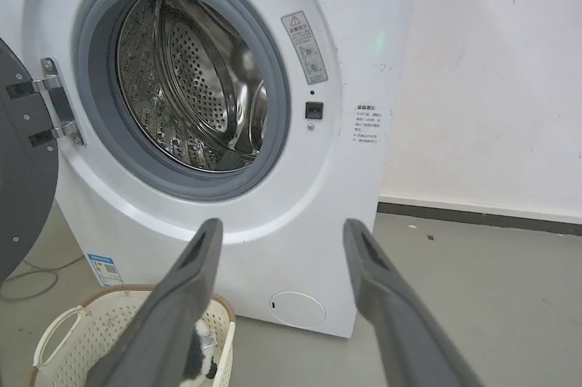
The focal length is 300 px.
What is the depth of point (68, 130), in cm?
50.3
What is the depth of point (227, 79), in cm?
78.2
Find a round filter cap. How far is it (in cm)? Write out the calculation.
Position in the image: (296, 309)
Endpoints: (269, 303), (325, 316)
Apparent size = sqrt((325 - 269)^2 + (316 - 303)^2) = 57 px
Physical size ≈ 11.4 cm
Distance from the camera = focal length * physical size / apparent size = 300 * 11.4 / 57 = 60.0 cm
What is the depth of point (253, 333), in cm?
67.5
